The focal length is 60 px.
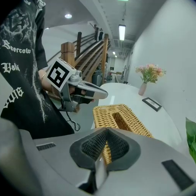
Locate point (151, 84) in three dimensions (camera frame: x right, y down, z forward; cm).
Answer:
(66.9, -18.0, 54.9)

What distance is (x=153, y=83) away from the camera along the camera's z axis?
1.631 feet

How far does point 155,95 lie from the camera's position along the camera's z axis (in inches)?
17.50

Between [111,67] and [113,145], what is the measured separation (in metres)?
4.87

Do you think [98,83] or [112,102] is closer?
[112,102]

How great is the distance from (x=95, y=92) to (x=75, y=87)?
0.196 ft

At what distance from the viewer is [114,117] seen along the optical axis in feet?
0.60

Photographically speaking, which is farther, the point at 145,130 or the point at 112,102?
the point at 112,102

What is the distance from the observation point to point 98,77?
7.346ft

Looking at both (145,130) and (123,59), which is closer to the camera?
(145,130)

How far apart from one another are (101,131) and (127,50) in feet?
15.93

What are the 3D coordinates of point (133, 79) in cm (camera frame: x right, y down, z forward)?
(106.4, -58.4, 154.0)

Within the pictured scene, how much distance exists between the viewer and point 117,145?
0.208 feet

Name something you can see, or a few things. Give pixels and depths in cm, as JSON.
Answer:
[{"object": "box", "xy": [120, 117], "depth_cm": 16.7}]

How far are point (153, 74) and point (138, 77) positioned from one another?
101.2cm

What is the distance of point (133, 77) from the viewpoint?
1.58m

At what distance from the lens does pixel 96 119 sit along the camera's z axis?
156mm

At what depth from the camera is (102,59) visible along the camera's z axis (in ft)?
8.30
